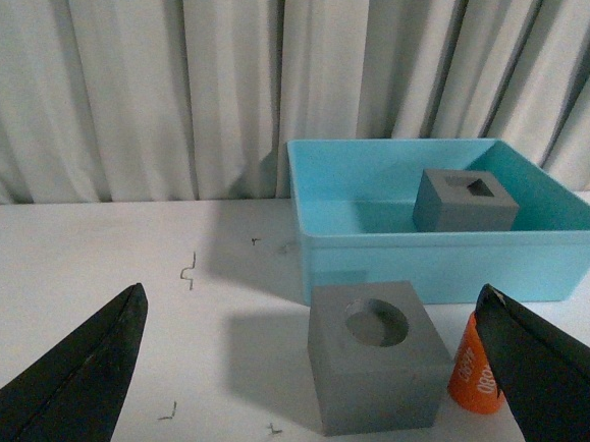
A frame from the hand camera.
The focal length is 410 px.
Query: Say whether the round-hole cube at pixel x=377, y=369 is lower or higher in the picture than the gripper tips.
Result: In the picture, the round-hole cube at pixel x=377, y=369 appears lower than the gripper tips.
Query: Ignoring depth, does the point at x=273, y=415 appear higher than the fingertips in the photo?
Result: No.
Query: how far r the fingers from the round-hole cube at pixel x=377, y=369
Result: Estimated at 219 millimetres.
